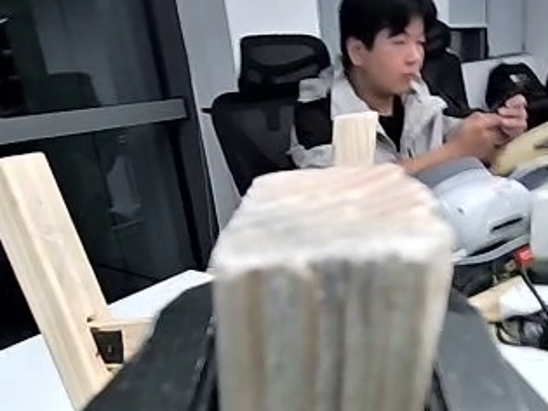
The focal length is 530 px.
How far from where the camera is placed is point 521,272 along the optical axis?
54.5 centimetres

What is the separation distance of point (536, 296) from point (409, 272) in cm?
50.2

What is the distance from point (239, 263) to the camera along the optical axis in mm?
58

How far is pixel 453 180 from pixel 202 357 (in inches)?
24.21

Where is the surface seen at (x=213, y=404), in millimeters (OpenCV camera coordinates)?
(-7, 25, 64)

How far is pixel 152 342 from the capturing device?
0.242 feet

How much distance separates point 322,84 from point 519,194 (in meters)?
0.69

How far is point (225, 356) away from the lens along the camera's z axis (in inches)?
2.38

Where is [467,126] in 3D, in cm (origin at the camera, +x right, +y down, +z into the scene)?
(40.6, -16.6, 109.4)

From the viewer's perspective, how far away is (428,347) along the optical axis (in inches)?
2.35

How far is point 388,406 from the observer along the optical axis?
0.06 m

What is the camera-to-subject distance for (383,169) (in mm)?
83

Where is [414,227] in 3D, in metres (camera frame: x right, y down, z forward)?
(0.016, 0.003, 0.060)

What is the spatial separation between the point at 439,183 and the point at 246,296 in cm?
61.7

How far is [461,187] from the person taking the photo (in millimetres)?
624

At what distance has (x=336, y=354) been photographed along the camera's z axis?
0.06 meters
